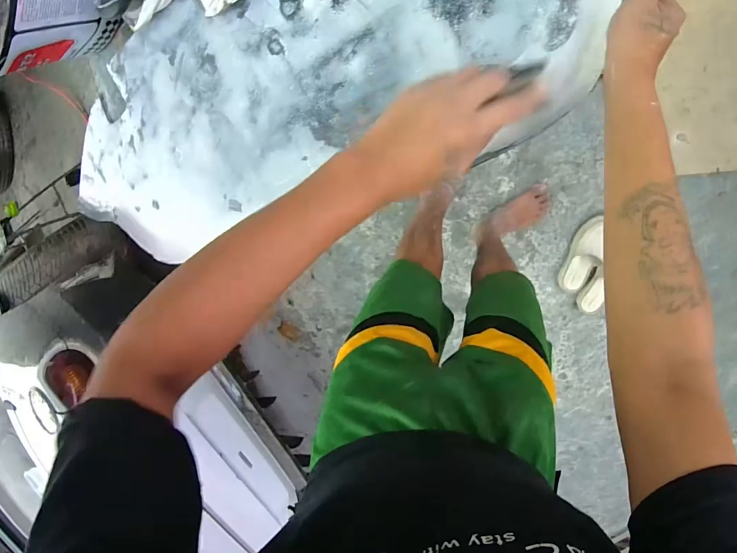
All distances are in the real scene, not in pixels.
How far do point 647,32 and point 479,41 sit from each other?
154 millimetres

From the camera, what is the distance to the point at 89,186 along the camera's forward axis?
2.063ft

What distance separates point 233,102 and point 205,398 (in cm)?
121.2

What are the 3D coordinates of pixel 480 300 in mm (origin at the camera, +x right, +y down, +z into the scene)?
(212, 46, 791)

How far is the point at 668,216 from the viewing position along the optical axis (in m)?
0.250

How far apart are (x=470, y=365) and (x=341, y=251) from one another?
2.998ft

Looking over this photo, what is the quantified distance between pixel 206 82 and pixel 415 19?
0.261 m

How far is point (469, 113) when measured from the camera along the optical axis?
0.945 ft

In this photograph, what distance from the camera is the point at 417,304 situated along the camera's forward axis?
73.9cm

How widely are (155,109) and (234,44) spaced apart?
0.163 metres

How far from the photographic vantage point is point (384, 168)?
30.9 centimetres

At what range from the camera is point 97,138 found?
569 millimetres

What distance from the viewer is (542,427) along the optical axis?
1.659 feet

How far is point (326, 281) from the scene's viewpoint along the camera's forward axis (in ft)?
4.980

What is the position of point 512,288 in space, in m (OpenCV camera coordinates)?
(0.279, 0.025, 0.796)

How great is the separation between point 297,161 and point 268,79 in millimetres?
99

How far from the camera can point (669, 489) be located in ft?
0.587

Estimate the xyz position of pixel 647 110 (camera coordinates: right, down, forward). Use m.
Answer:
(0.211, -0.131, 0.261)
